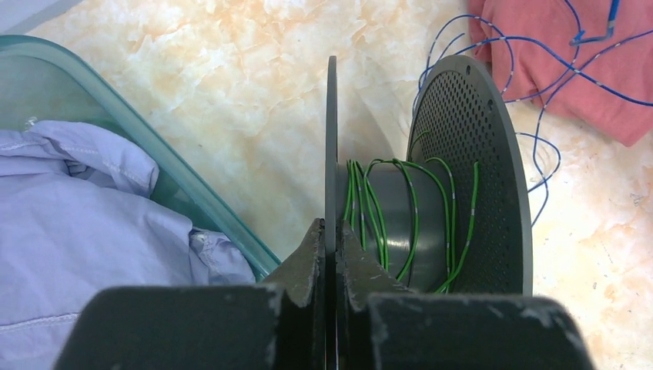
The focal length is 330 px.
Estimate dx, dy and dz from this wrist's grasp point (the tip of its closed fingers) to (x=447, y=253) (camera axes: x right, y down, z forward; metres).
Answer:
(0.064, 0.018, 0.034)

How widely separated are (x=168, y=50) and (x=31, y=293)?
0.23 m

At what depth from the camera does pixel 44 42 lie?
0.785 ft

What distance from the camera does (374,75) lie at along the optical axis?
0.32 metres

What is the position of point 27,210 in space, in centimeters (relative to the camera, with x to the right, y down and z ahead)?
(-21.4, 1.8, 23.1)

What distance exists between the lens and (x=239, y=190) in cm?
31.1

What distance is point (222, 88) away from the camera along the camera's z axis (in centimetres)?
31.8

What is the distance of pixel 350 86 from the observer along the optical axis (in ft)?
1.03

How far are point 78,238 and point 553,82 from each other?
38.0 cm

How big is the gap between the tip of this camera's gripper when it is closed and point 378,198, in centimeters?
4.6

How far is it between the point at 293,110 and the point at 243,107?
0.05 m

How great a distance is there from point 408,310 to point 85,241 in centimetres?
27.0

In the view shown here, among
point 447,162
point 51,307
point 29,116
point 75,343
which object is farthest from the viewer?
point 29,116

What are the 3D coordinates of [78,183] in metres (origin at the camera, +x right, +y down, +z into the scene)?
(-0.193, -0.001, 0.251)

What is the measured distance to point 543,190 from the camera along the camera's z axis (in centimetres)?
30.4

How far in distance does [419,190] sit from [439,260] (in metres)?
0.04

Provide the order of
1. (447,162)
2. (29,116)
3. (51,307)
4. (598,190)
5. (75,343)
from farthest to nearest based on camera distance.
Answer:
(598,190) > (29,116) > (51,307) > (447,162) > (75,343)

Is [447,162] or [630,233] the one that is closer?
[447,162]

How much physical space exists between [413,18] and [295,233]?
233mm

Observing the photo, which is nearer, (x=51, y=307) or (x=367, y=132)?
(x=51, y=307)

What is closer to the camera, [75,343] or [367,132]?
[75,343]

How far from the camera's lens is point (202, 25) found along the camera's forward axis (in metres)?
0.32

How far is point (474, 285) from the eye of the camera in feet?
0.52

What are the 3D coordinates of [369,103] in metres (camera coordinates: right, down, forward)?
(0.035, -0.076, 0.313)

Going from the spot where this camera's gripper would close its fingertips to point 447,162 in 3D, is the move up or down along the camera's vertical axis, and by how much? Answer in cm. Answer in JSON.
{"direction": "up", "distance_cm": 3.3}

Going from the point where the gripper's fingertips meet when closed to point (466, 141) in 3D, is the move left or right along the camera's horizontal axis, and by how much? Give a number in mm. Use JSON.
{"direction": "right", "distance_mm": 69}

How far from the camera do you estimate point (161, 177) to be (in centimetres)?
30.0
